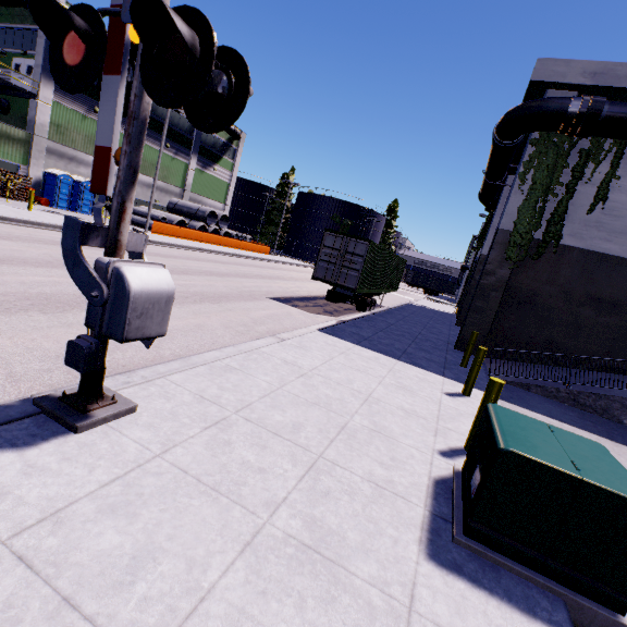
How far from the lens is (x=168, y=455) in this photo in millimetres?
3448

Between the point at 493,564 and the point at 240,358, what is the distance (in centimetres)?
473

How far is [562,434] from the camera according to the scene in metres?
3.89

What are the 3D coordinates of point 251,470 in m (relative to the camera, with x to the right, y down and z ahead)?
(-0.63, 1.60, 3.56)

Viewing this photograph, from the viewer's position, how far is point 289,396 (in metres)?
5.49

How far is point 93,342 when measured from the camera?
11.5ft

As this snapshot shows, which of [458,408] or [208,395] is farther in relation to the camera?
[458,408]

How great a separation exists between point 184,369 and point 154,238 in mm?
22101

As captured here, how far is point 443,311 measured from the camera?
32226mm

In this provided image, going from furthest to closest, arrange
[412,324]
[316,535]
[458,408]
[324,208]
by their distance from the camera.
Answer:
1. [324,208]
2. [412,324]
3. [458,408]
4. [316,535]

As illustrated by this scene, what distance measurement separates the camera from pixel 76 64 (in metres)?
3.18

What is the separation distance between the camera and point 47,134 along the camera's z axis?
90.7 ft

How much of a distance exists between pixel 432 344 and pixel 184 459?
11792 millimetres

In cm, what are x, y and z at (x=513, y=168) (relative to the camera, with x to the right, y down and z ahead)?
(1170, -850, 2021)

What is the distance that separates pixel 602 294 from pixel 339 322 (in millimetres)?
9546

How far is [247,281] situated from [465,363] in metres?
11.7

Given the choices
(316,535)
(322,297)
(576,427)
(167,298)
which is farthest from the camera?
(322,297)

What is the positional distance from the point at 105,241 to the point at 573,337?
15110 mm

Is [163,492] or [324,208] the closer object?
[163,492]

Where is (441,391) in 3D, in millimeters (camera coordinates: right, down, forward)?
(2926, 1785, 7943)

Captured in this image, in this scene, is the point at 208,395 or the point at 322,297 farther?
the point at 322,297

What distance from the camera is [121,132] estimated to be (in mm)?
32944

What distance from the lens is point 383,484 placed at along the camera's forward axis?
12.9ft
